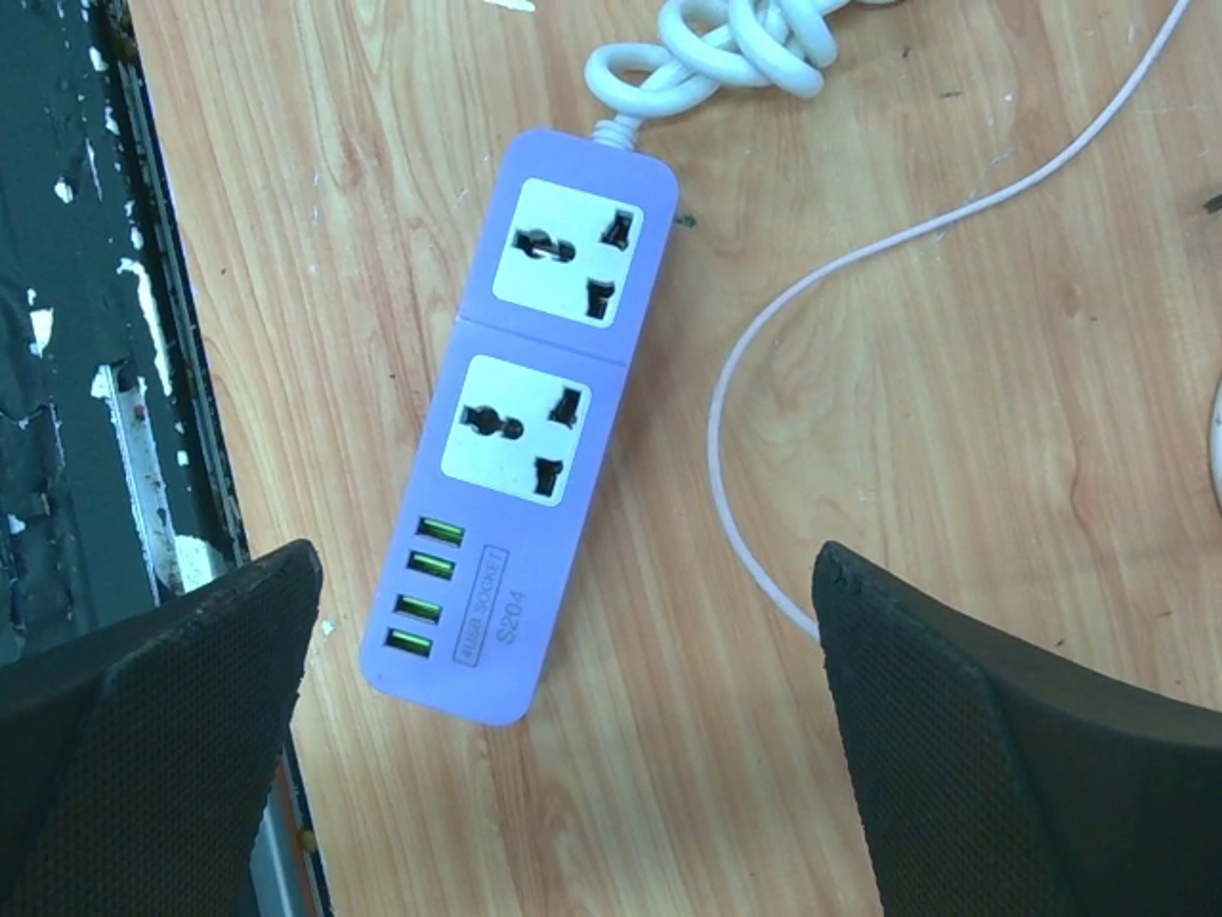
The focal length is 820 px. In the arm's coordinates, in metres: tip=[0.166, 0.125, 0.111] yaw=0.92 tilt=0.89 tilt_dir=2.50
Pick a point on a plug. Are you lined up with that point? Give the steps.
Plug: at (482, 554)
Spot straight below the gripper: (575, 534)
Offset right in the picture ~ -0.025 m
Offset up in the picture ~ -0.005 m
Picture right, in the arm's axes = (cos(yaw), sin(yaw)) = (cos(0.92), sin(0.92)) = (0.606, 0.796)
Picture up, in the arm's axes = (-sin(yaw), cos(yaw)) = (-0.796, 0.606)
Move = offset right * picture right + offset up * picture up = -0.025 * (0.606, 0.796) + (-0.005) * (-0.796, 0.606) = (-0.011, -0.023) m
Goal = tip + move = (0.166, 0.125) + (-0.011, -0.023) = (0.155, 0.102) m
Distance to move = sqrt((-0.011)**2 + (-0.023)**2) = 0.025 m
Lined up (within 0.02 m)? 0.025 >= 0.02, so no
